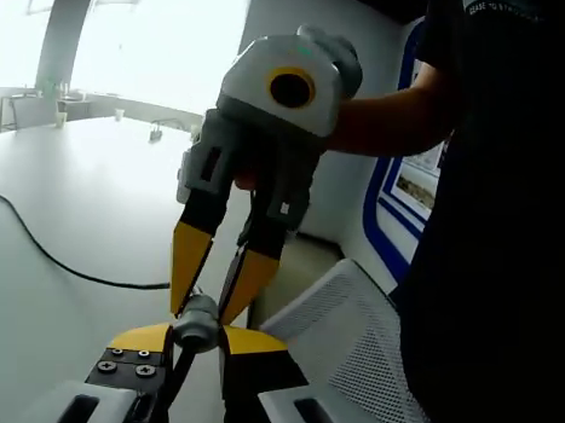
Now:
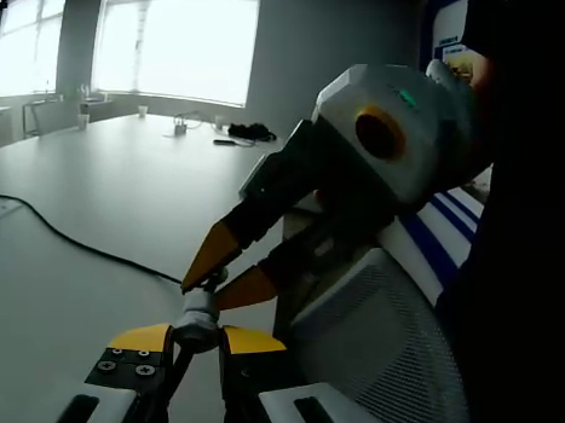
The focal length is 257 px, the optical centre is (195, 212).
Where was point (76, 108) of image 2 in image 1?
[55, 105]
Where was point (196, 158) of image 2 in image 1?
[169, 165]
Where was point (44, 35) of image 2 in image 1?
[30, 28]
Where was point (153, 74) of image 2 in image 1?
[134, 78]
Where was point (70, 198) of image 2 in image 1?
[44, 196]
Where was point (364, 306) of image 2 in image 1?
[333, 313]
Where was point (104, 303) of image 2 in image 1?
[76, 303]
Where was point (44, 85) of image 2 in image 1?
[25, 80]
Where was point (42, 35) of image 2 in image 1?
[29, 28]
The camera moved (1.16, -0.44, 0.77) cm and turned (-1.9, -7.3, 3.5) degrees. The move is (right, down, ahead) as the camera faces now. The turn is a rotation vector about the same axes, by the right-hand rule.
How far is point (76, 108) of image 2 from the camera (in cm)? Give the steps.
Same point in image 1: (55, 105)
Lens distortion: too large to triangulate
Estimated depth ≈ 147.7 cm
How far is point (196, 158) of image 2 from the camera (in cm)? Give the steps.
Same point in image 1: (169, 165)
Lens distortion: small
With the camera's turn undone = (169, 165) rotated by (1.9, 7.3, -3.5) degrees = (199, 157)
Disparity in x = 199 − 196 = 3 px, too small to triangulate
Estimated depth ≈ 97.7 cm
